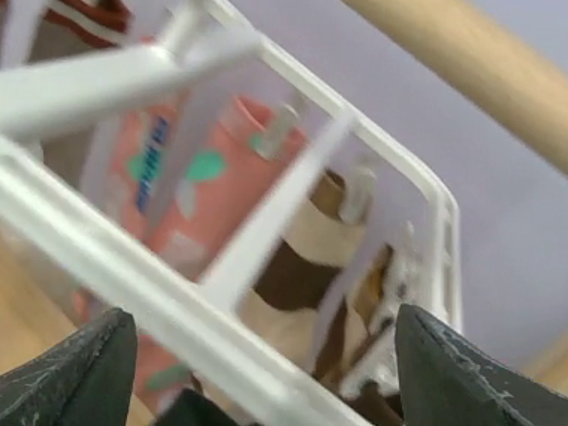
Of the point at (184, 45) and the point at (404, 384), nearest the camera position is the point at (404, 384).
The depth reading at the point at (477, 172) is 0.56 meters.
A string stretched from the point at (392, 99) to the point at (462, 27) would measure 0.33 meters.
